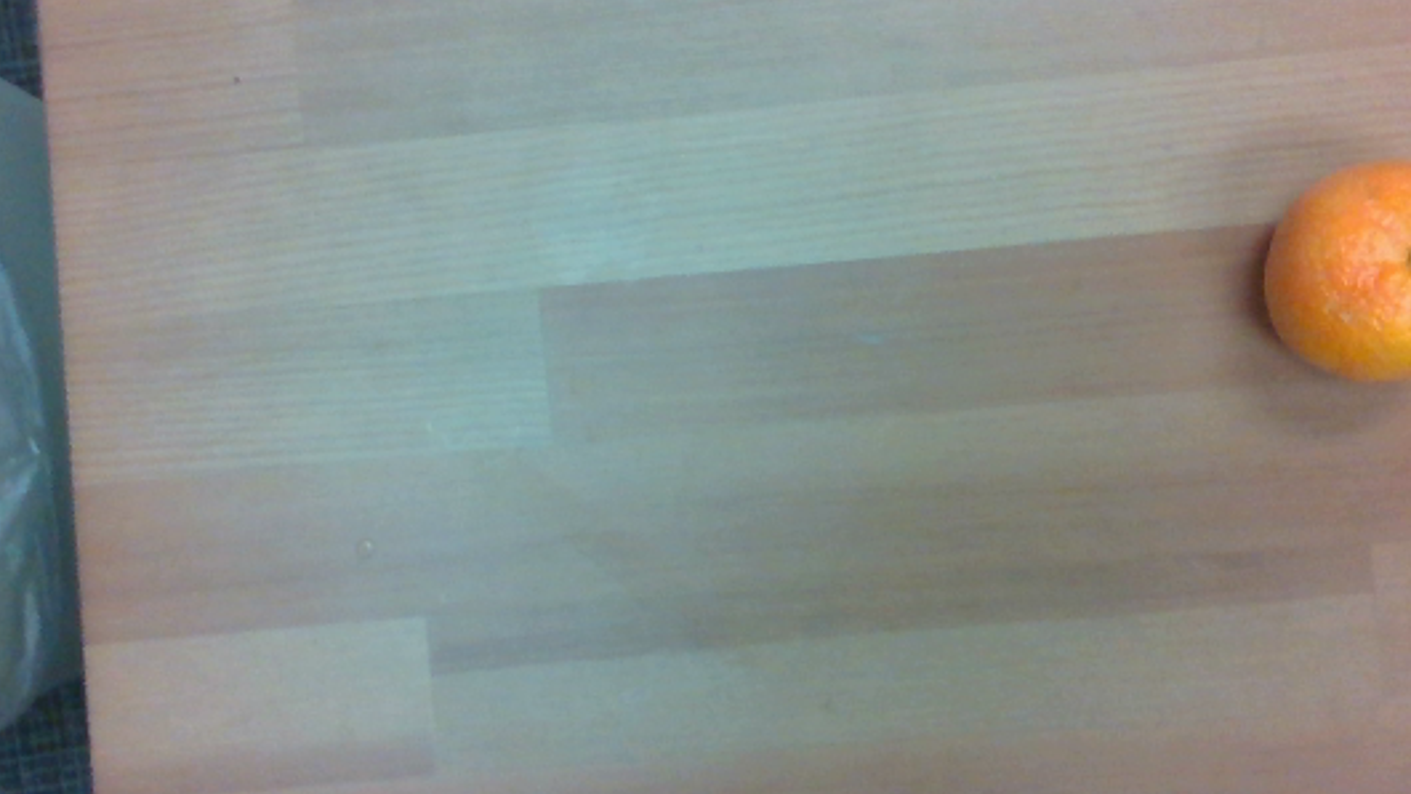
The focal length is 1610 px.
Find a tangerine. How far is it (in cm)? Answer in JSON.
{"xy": [1385, 273], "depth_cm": 39.1}
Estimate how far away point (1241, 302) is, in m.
0.436
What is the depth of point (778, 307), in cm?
44.1
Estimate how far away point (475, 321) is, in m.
0.444
